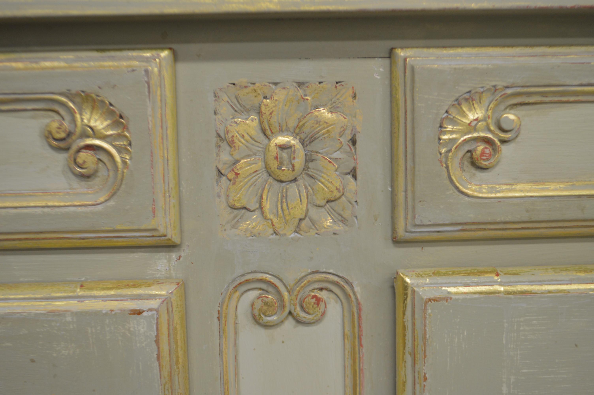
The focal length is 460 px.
Q1. How long is the carved shell motif at column 465, row 117 physically? Use millimetres.
A1. 63 mm.

Q2. How far back from the lens is the carved shell motif at column 465, row 117? Use millimetres.
A2. Close to 315 mm.

